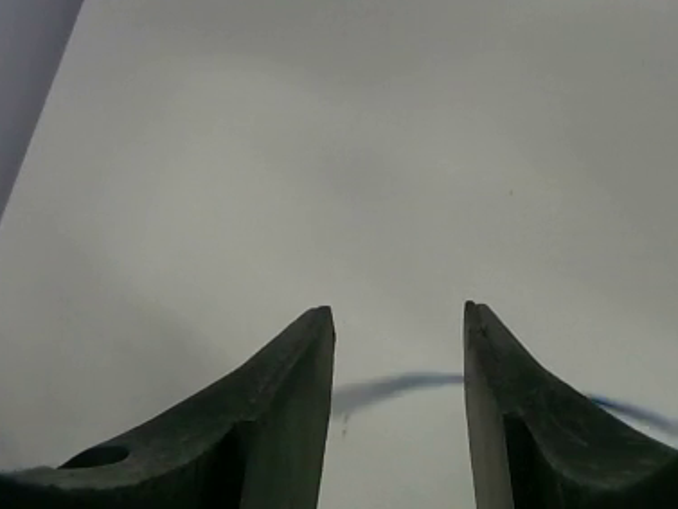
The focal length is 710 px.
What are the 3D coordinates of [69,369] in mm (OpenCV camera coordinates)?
(-187, 80, 523)

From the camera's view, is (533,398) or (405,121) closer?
(533,398)

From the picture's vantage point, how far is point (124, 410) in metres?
0.47

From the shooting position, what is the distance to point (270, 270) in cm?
40.5

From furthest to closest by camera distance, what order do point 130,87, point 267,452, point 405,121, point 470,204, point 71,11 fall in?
point 71,11 > point 130,87 > point 405,121 > point 470,204 > point 267,452

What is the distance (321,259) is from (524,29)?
0.15 m

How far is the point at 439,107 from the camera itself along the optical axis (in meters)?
0.35

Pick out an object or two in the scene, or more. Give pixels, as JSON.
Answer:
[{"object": "blurred cord", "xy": [392, 383]}]

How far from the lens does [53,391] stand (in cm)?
53.2

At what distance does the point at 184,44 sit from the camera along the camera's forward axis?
513mm

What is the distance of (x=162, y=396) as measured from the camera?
446mm

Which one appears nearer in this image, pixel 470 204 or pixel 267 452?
pixel 267 452

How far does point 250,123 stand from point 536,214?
211 millimetres

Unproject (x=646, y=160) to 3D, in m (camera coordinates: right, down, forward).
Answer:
(0.122, -0.037, 0.270)

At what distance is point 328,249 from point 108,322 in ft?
0.65

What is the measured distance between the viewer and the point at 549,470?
6.3 centimetres

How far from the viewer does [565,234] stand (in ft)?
0.94

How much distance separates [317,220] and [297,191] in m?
0.03
